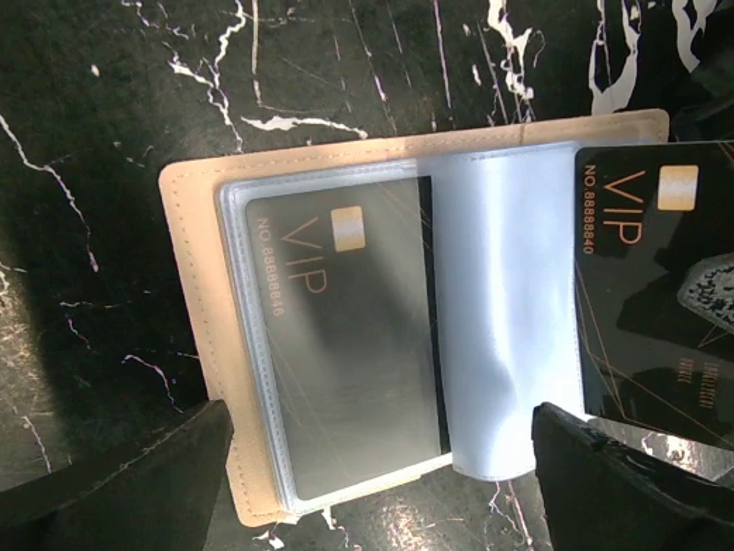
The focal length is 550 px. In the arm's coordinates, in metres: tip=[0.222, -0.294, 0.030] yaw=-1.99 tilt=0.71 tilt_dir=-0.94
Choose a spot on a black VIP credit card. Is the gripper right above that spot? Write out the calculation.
Black VIP credit card: at (658, 207)
Going straight down, the gripper lands at: (361, 400)
Offset right in the picture: about 0.068 m
Offset up in the picture: about 0.057 m
Picture right, in the arm's axes = (cos(yaw), sin(yaw)) = (cos(-1.99), sin(-1.99)) = (-0.407, -0.913)
Picture up, in the arm's axes = (-sin(yaw), cos(yaw)) = (0.913, -0.407)
Move = offset right * picture right + offset up * picture up = 0.068 * (-0.407, -0.913) + 0.057 * (0.913, -0.407) = (0.024, -0.085) m
New position = tip + move = (0.222, -0.294) + (0.024, -0.085) = (0.246, -0.379) m
Distance to move = sqrt(0.024^2 + (-0.085)^2) = 0.088 m
Lined up (within 0.02 m)? 0.088 >= 0.02, so no
